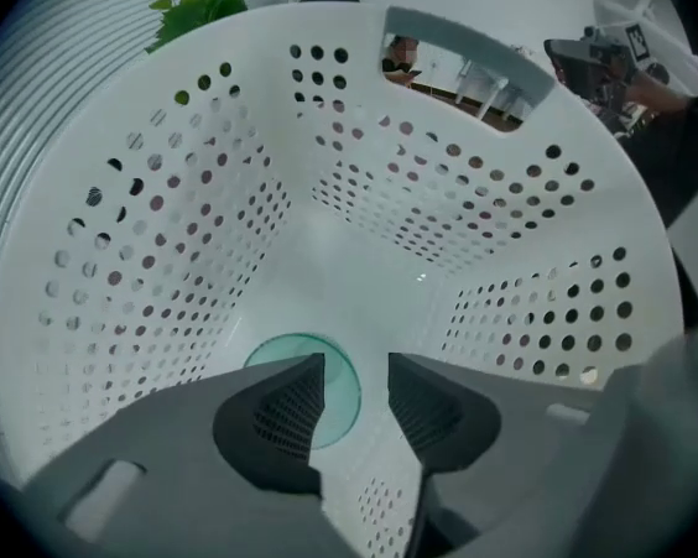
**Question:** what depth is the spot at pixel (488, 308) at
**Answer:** around 14.4 centimetres

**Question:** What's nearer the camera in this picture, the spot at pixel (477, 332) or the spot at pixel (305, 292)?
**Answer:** the spot at pixel (477, 332)

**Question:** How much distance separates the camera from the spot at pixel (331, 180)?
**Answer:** around 16.2 centimetres

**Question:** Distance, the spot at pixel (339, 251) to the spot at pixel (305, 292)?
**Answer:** around 6.4 centimetres

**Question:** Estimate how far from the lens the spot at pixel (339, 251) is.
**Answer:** around 22.5 centimetres

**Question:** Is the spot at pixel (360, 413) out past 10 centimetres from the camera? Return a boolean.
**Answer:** true

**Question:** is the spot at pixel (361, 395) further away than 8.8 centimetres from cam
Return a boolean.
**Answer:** true

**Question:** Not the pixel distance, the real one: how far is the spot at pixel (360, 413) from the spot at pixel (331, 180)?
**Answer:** around 26.1 centimetres

